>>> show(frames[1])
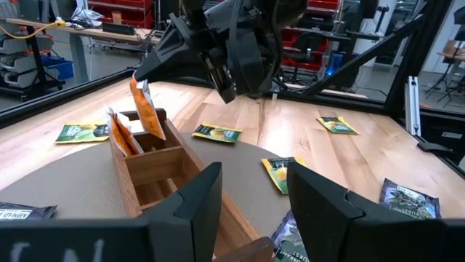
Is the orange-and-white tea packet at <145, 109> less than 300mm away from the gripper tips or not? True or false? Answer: true
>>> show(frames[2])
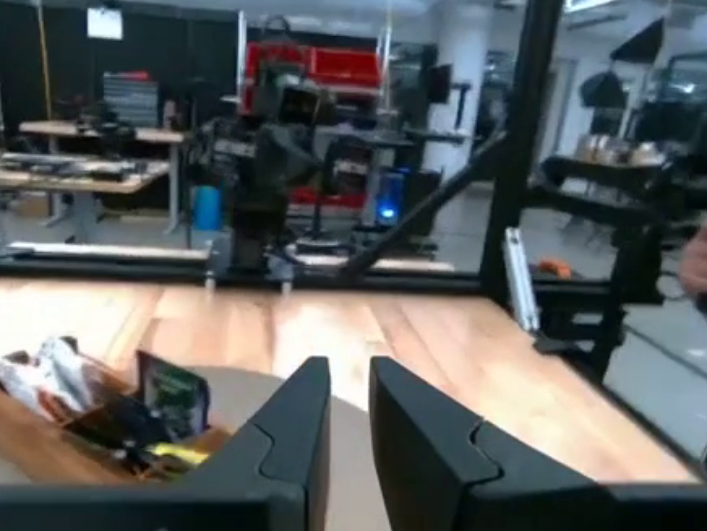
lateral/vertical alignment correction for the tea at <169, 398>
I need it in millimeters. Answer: To aim the arm at the tea at <169, 398>, jog it 100mm left and 130mm down.
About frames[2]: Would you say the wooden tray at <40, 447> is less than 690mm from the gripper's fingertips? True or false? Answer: true
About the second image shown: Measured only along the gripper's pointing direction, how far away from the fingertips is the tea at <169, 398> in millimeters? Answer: Along where the gripper points, the separation between its tips and the tea at <169, 398> is 207mm.
